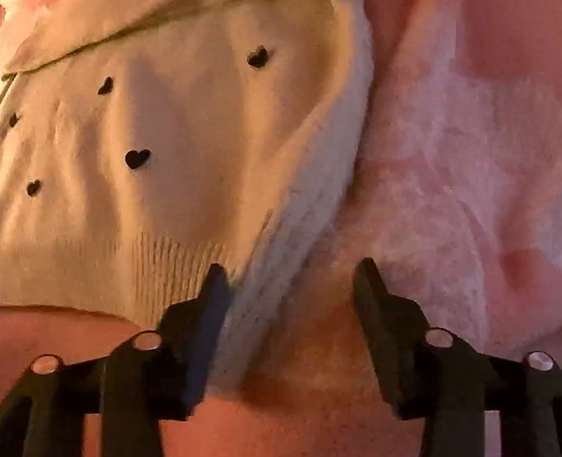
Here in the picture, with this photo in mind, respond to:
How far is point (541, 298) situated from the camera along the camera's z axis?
0.434 feet

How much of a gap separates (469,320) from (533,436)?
82 millimetres

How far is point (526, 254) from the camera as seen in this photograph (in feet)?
0.463

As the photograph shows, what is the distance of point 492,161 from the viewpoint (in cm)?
16.3

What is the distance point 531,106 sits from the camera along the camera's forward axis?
169mm

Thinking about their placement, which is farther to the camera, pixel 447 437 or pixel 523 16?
pixel 523 16

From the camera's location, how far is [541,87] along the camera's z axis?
0.563 feet

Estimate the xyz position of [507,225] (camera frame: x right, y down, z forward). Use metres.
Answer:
(0.112, 0.001, 0.150)

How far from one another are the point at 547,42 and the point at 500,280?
192 mm

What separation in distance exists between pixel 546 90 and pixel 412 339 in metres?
0.199

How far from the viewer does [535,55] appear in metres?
0.180

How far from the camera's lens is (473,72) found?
0.611ft

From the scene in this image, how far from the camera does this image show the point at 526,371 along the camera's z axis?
6.8cm

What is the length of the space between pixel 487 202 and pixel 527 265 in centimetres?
3.8

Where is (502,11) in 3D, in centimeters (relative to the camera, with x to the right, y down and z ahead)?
(17.6, -16.7, 20.0)

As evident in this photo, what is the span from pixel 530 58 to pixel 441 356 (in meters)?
0.225

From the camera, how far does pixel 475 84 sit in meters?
0.182

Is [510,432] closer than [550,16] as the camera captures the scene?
Yes

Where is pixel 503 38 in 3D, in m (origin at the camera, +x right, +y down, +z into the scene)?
(0.161, -0.132, 0.191)

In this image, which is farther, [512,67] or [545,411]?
[512,67]
